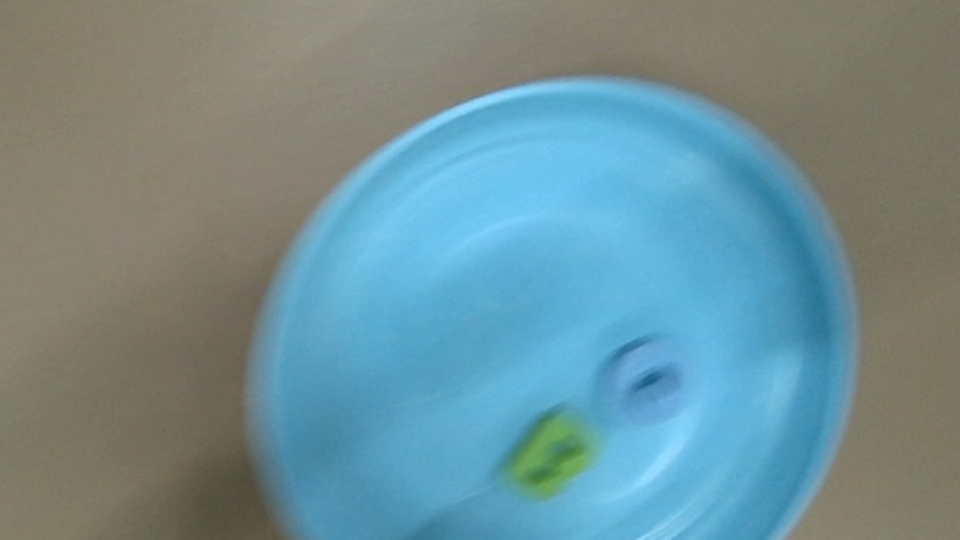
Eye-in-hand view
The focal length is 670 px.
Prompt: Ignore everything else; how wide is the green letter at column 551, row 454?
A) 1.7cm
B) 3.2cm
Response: B)

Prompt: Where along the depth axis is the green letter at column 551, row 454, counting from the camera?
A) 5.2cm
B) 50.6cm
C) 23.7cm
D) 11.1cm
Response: C)

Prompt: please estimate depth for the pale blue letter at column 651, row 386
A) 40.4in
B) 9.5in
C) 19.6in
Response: B)

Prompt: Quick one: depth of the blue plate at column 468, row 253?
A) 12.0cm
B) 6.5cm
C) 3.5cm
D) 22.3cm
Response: D)

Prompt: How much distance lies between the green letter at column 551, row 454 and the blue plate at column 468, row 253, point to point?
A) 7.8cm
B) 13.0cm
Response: A)

